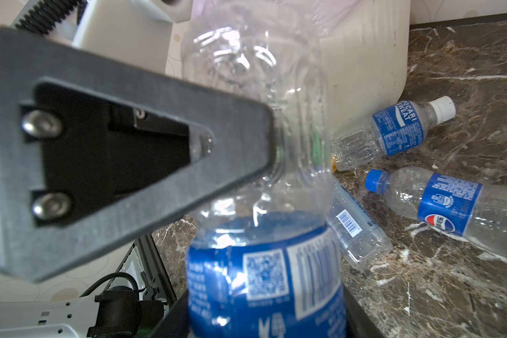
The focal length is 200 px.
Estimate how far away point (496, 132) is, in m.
0.254
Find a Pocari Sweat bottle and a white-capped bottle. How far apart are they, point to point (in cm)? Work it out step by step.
Pocari Sweat bottle: pixel (266, 301), depth: about 5.4 cm
White-capped bottle: pixel (394, 131), depth: about 26.7 cm
Offset in the image plane: about 19.3 cm
Depth offset = 26.7 - 5.4 = 21.3 cm
Straight-line distance = sqrt(offset in the image plane^2 + depth offset^2) = sqrt(19.3^2 + 21.3^2) = 28.7 cm
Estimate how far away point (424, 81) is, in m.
0.330
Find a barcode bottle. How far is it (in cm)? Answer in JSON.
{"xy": [364, 243], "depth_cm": 23.9}
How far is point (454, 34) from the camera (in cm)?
33.2
